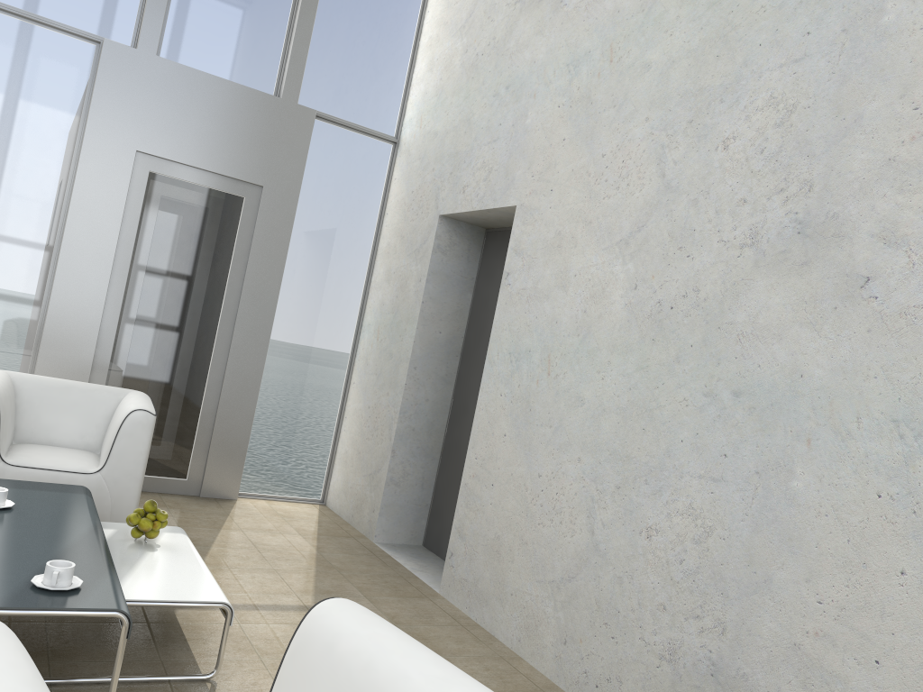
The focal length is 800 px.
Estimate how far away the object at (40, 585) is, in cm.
227.1
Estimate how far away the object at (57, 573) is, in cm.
226.4
